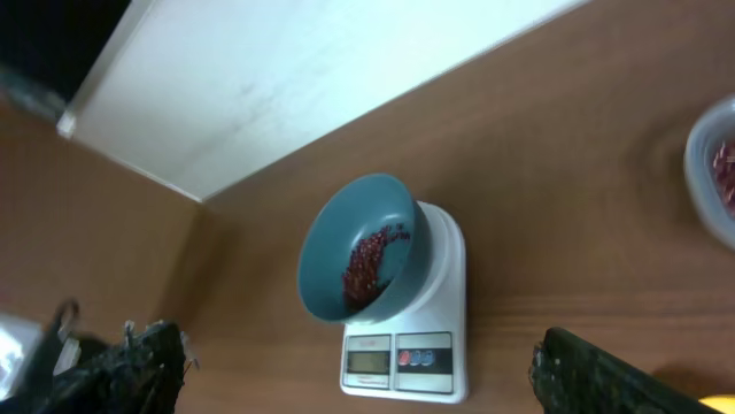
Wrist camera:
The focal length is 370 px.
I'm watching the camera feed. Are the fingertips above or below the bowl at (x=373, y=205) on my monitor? below
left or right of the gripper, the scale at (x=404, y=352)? right
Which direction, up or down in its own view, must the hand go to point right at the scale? down
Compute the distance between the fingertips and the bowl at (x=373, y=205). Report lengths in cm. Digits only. 36.7
